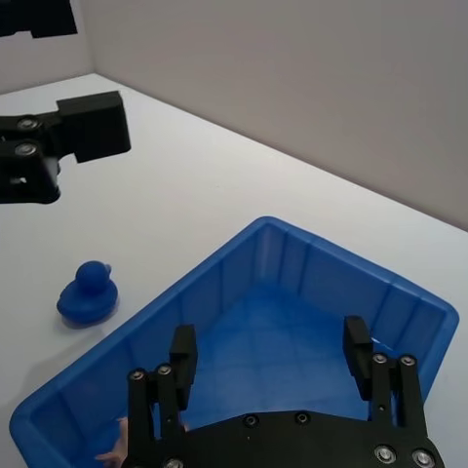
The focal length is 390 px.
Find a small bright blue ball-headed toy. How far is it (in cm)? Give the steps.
Location: (88, 299)
Opposite edges: (73, 321), (110, 267)
Size in the image = sqrt((110 - 73)**2 + (321 - 267)**2) = 65 px
True size ~ 5.3 cm
Distance from the camera = focal length * true size / size in the image = 390 * 5.3 / 65 = 31.8 cm
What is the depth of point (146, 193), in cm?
48.0
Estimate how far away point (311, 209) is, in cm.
47.9
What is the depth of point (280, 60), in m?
0.519
